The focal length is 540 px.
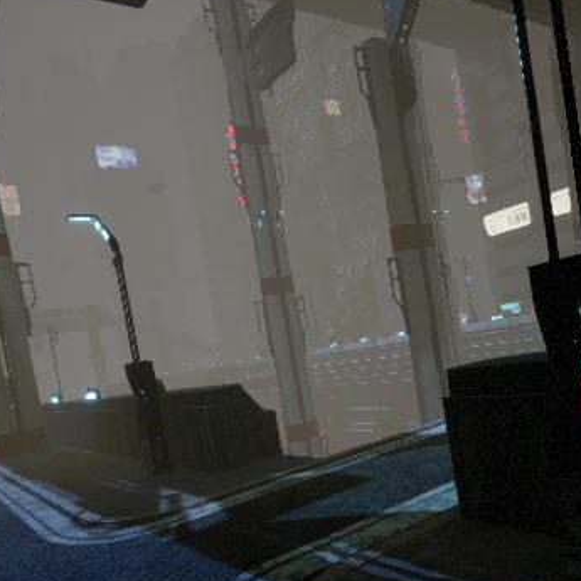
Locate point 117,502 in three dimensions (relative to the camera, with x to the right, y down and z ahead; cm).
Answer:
(-376, 460, 1079)

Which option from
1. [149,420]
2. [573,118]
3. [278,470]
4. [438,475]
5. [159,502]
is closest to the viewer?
[573,118]

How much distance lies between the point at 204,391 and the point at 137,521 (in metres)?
3.84

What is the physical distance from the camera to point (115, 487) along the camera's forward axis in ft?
40.7

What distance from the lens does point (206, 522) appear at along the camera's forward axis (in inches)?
330

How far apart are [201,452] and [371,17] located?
4759 cm

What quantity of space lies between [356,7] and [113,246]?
41263 mm

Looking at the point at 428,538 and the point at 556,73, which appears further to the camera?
the point at 556,73

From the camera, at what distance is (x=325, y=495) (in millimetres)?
8962

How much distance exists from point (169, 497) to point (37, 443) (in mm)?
15698

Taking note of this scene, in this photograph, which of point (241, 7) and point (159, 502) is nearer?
point (159, 502)

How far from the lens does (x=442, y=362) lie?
24.5 meters

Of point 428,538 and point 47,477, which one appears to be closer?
point 428,538

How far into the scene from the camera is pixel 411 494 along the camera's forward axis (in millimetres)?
8351

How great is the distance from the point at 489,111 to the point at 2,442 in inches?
2468

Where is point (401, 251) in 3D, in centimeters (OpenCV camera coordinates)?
(475, -143, 2465)

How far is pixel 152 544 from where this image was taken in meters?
7.66

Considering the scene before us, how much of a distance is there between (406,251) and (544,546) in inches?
765

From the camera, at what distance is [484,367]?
6.77 metres

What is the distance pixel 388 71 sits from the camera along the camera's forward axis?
25.8m

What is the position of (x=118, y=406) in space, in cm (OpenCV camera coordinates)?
(-579, 395, 1731)

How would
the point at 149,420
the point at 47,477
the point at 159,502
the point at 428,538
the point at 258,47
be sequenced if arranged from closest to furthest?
the point at 428,538 < the point at 159,502 < the point at 149,420 < the point at 47,477 < the point at 258,47

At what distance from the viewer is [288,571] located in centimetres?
597
